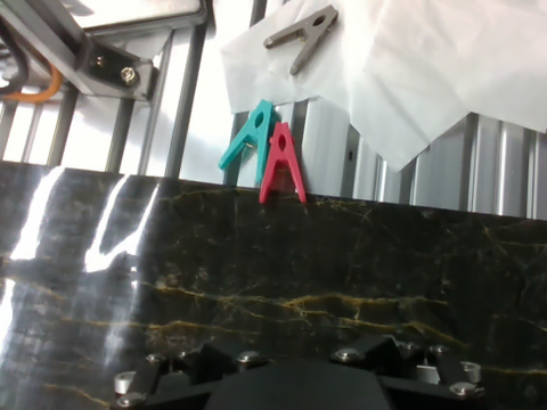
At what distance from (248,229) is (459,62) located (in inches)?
7.33

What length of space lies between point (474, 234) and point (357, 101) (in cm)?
11.9

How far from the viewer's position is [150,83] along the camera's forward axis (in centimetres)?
36.8

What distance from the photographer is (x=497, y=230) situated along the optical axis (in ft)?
1.091

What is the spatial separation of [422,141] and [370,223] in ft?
0.222

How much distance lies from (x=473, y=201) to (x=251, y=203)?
149 mm

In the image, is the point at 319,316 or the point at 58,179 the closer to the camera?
the point at 319,316

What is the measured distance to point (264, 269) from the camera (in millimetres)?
336

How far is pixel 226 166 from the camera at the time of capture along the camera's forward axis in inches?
13.82

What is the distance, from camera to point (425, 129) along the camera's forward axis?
1.138ft

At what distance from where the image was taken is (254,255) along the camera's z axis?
33.8cm

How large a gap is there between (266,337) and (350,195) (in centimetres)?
10.8

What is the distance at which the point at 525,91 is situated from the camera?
0.340 metres

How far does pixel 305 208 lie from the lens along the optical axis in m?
0.343

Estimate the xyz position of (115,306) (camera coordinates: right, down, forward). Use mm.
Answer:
(-100, 65, 336)

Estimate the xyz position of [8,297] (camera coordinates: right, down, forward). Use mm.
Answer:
(-168, 59, 342)

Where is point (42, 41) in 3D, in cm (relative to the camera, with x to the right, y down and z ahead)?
(-12.8, -9.1, 29.6)

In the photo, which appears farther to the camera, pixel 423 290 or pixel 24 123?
pixel 24 123

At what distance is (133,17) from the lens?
1.189 ft

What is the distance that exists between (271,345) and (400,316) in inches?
3.30
